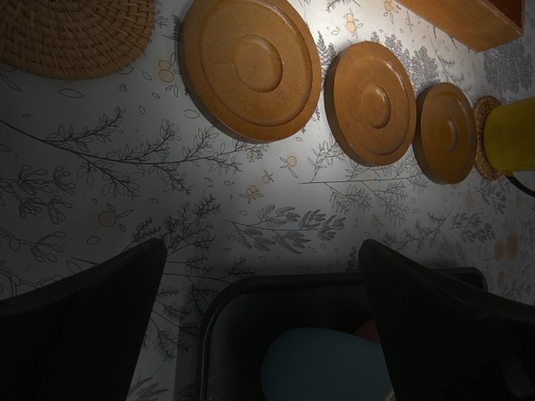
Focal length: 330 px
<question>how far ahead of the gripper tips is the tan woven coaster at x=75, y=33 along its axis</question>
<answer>9.4 cm</answer>
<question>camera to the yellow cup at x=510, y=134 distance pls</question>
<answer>36.3 cm</answer>
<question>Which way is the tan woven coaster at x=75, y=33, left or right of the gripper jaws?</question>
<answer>left</answer>
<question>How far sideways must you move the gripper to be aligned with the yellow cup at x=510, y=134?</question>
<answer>right: 27.7 cm</answer>
